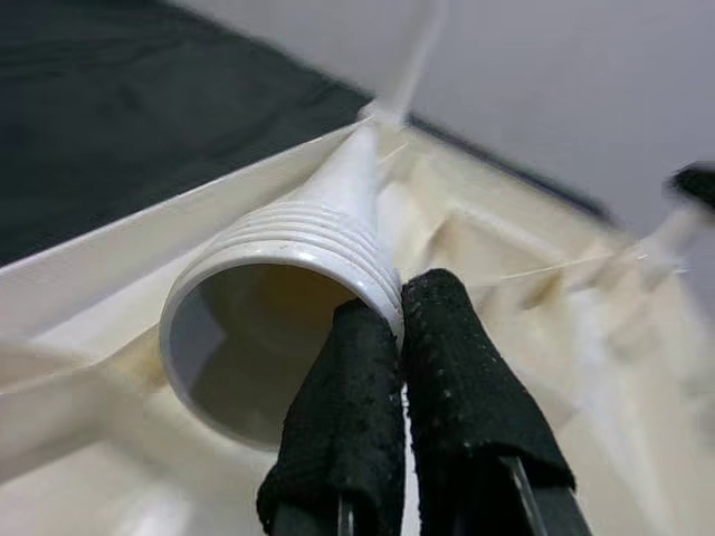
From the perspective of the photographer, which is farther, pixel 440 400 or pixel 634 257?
pixel 634 257

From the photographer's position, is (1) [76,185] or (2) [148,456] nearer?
(2) [148,456]

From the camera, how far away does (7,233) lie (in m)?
0.19

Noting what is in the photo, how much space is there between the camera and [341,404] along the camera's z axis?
0.06 m

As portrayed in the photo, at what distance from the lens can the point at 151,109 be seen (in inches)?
13.92

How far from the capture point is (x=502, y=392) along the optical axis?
6.2cm

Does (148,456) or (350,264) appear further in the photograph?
(148,456)

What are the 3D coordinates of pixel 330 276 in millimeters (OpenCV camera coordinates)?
(-6, 2, 83)

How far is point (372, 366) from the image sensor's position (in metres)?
0.07

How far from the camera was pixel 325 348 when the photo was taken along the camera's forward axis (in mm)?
75

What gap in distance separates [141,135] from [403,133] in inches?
9.31

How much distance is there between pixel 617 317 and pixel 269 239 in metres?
0.32

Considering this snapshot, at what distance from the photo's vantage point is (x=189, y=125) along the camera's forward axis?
1.152ft

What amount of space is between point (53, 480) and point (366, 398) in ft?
0.40

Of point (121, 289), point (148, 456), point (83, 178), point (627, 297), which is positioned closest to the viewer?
point (148, 456)

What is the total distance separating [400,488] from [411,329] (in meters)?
0.03

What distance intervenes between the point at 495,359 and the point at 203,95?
415mm

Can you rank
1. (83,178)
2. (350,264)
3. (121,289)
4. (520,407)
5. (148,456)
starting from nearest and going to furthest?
1. (520,407)
2. (350,264)
3. (148,456)
4. (121,289)
5. (83,178)

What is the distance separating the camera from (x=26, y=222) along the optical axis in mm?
205

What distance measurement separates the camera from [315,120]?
0.45m

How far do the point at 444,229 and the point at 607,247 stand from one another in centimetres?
16.2

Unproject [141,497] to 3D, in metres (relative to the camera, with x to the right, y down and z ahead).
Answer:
(-0.068, 0.070, 0.138)

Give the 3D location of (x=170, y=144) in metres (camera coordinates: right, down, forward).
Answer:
(-0.137, -0.086, 0.319)
